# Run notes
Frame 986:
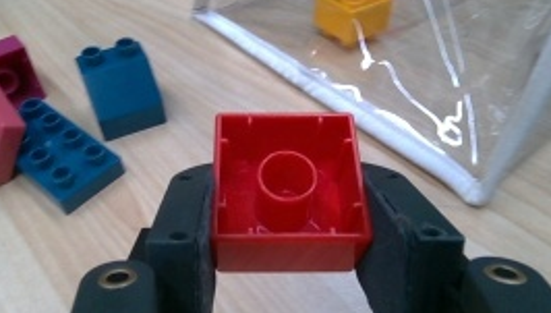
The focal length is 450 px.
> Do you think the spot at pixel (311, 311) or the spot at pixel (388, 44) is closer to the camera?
spot at pixel (311, 311)
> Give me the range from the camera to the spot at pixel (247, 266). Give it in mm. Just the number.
94
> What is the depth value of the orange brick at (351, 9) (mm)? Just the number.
255
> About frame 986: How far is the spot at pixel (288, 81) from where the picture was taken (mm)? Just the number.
246
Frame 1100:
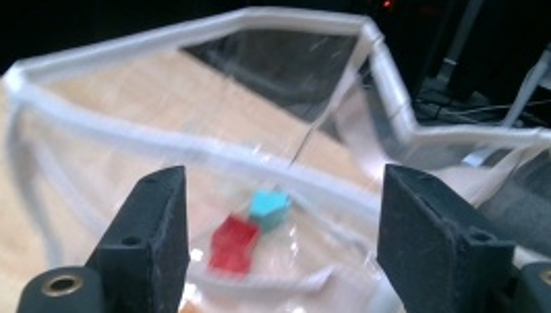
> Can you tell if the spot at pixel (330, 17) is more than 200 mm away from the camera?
yes
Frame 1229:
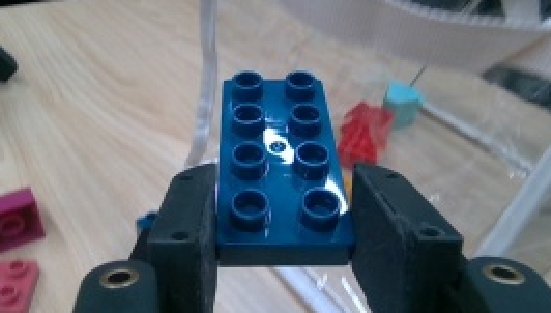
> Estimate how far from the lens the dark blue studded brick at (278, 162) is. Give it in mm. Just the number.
125
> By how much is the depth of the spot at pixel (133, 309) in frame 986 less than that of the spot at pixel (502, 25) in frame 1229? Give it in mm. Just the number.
113
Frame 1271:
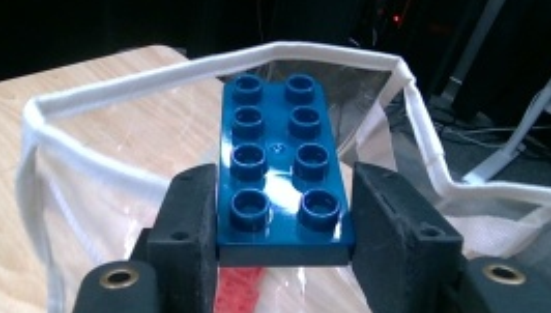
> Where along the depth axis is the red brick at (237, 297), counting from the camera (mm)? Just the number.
339
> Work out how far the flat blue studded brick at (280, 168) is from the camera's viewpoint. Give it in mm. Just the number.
119
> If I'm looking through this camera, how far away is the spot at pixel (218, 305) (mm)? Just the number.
331
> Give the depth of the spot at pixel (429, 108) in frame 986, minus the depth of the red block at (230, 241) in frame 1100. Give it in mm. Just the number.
-139
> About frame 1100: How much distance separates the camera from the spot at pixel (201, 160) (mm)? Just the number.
180
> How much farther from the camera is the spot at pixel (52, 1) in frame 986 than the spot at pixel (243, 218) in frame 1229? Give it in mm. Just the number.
208
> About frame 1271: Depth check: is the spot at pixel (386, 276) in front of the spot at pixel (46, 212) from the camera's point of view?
yes
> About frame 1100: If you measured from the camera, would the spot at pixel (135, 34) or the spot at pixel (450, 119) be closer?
spot at pixel (135, 34)
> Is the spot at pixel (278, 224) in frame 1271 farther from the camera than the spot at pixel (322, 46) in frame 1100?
no
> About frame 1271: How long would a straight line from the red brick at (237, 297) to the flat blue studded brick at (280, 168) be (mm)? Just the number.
245
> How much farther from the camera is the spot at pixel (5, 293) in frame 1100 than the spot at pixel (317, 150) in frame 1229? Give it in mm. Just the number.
200
